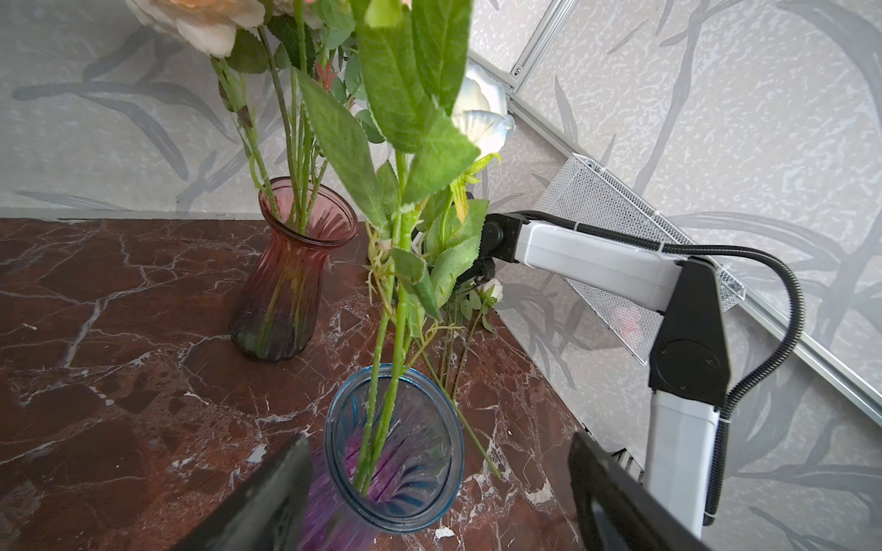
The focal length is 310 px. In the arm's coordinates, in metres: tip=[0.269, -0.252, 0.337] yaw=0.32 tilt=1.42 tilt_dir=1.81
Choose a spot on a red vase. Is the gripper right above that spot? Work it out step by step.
Red vase: pixel (274, 320)
Spot straight below the gripper: below the picture
Error right in the picture ~ -0.093 m
Error up in the picture ~ 0.227 m
Picture right, in the arm's axes = (cos(yaw), sin(yaw)) = (cos(0.32), sin(0.32)) = (0.949, 0.315)
Picture up, in the arm's axes = (-sin(yaw), cos(yaw)) = (-0.315, 0.949)
Move = error right * picture right + error up * picture up = -0.093 * (0.949, 0.315) + 0.227 * (-0.315, 0.949) = (-0.160, 0.186) m
Target = tip + move = (0.269, -0.252) + (-0.160, 0.186) = (0.109, -0.066) m
Length of the move = sqrt((-0.160)**2 + 0.186**2) = 0.245 m
Lined up (within 0.02 m)? 0.245 >= 0.02, so no
